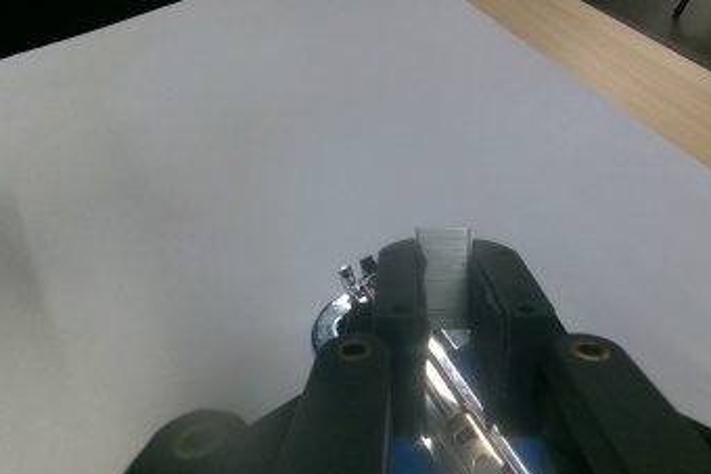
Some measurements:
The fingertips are 86 millimeters off the table.
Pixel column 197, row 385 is 0 millimeters above the table.
